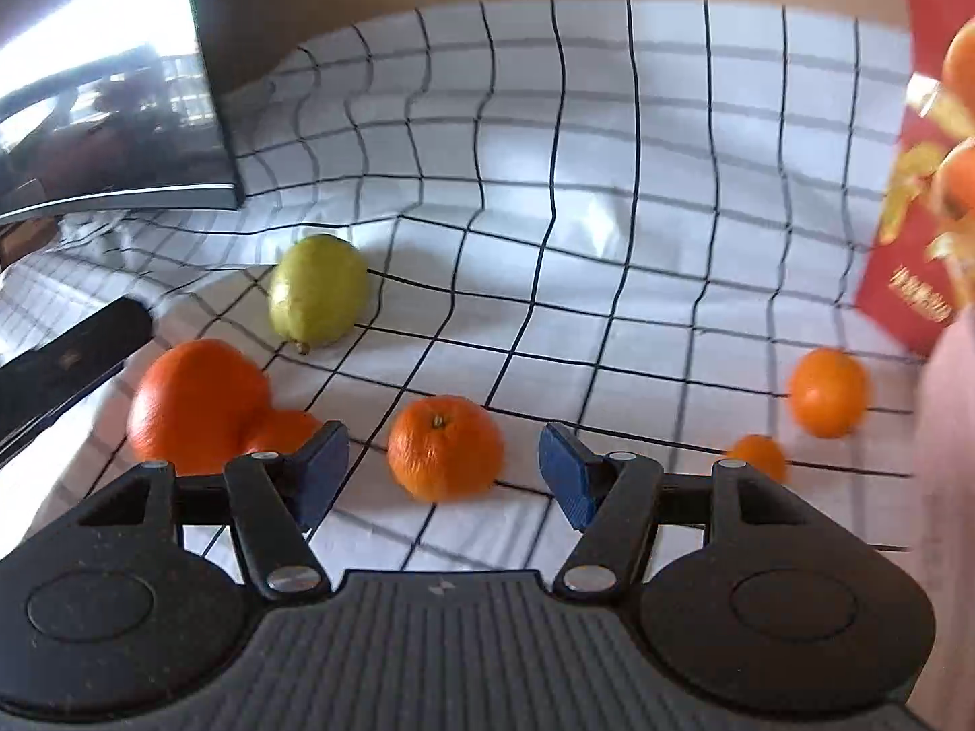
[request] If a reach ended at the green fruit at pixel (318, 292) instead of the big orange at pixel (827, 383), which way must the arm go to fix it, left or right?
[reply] right
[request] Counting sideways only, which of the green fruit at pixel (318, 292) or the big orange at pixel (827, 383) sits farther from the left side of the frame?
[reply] the big orange
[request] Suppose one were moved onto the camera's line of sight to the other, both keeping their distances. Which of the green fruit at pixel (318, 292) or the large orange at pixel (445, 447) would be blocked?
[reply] the green fruit
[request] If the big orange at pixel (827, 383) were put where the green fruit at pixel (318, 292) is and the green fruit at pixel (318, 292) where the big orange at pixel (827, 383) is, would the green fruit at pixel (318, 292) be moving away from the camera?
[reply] no
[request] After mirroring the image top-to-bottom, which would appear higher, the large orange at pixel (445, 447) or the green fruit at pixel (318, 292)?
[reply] the large orange
